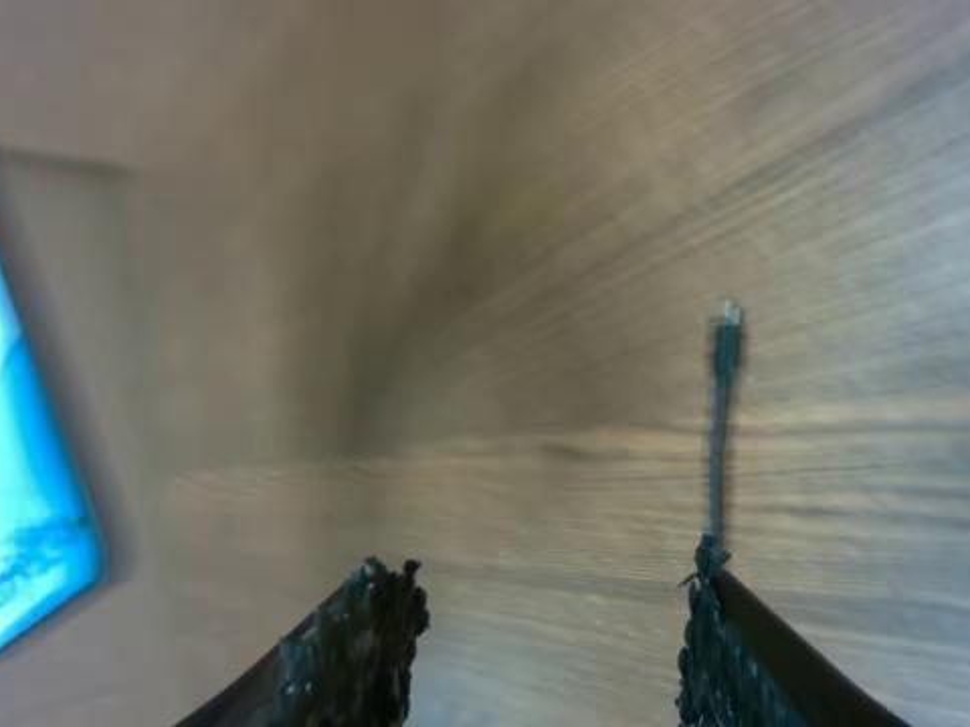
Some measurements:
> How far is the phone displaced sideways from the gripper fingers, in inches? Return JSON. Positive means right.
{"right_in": -4.8}
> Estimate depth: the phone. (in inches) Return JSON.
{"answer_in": 5.6}
